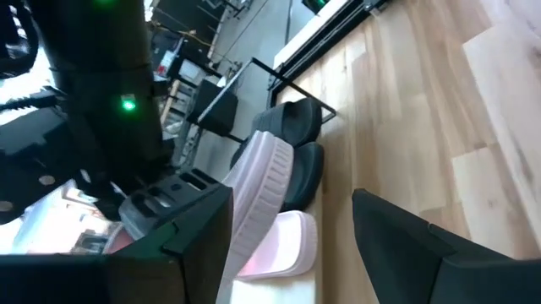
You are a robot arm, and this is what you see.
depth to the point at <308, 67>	65.8 centimetres
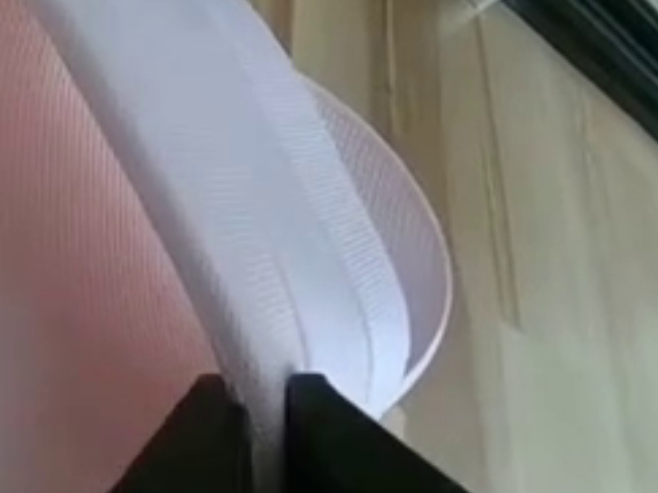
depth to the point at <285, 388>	10.2 centimetres
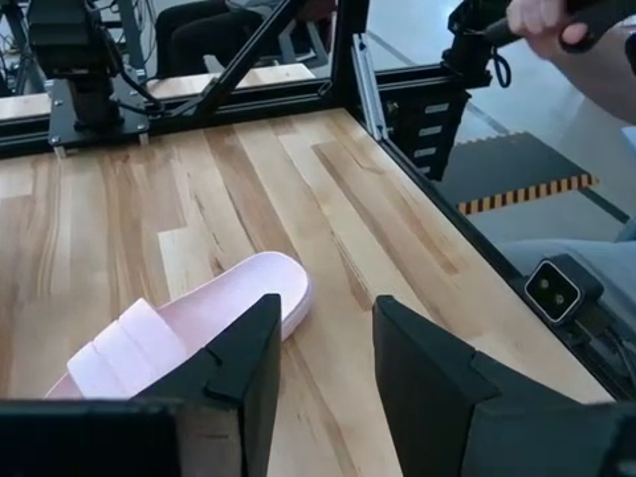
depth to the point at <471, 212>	207.1 centimetres
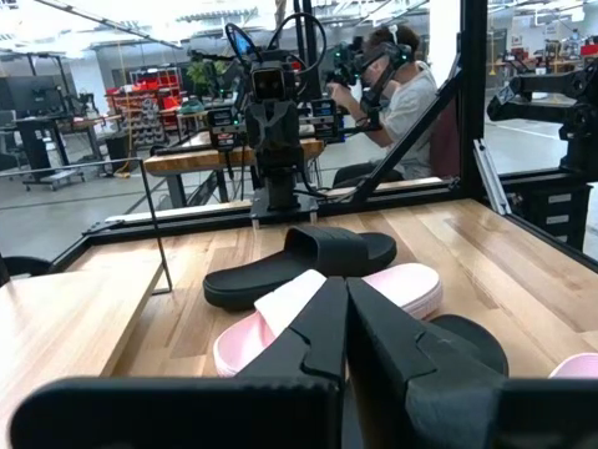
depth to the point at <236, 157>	180.6 centimetres
